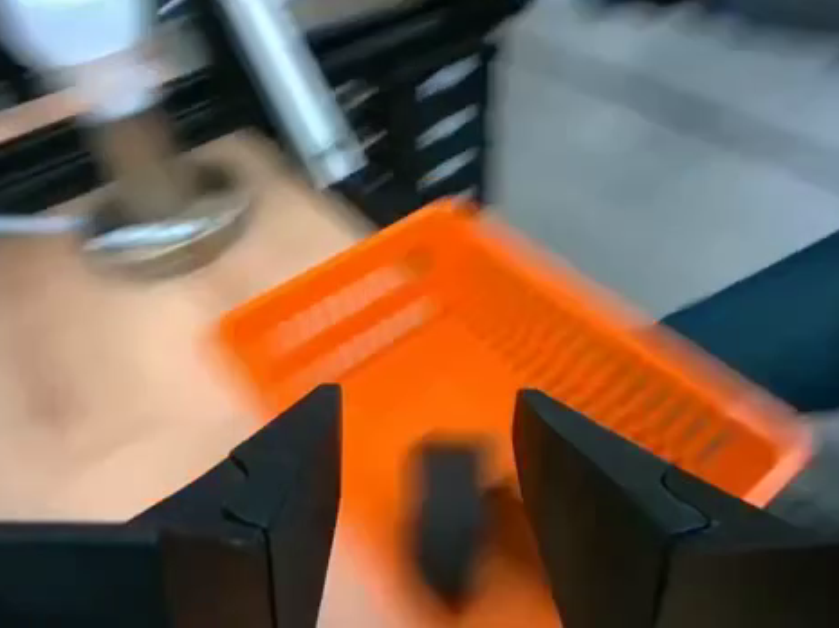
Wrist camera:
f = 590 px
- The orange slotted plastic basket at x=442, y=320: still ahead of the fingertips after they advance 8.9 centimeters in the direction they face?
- Yes.
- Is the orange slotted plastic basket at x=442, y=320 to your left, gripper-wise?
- No.
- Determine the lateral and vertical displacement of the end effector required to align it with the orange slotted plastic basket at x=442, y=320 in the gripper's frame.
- Right: 2.3 centimeters, down: 4.3 centimeters.
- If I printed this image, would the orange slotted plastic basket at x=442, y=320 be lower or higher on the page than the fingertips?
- Higher.
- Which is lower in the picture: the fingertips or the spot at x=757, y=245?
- The fingertips.
